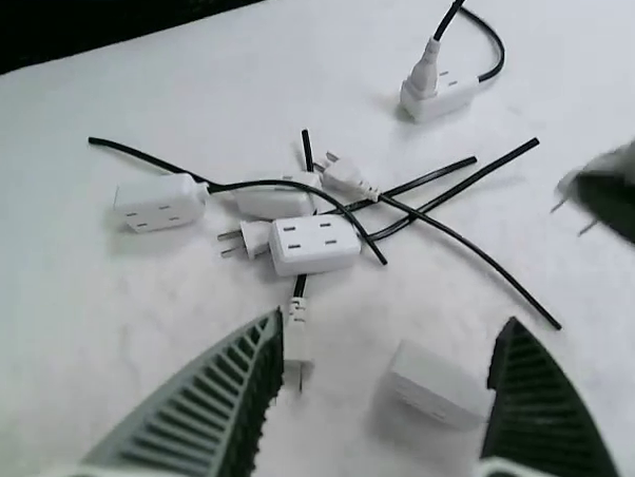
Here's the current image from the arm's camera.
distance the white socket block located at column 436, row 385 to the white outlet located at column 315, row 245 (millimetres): 95
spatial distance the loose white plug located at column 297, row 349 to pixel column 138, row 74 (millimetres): 274
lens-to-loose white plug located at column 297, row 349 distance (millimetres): 252
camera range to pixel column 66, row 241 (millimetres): 306
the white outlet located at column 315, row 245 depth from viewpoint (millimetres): 264
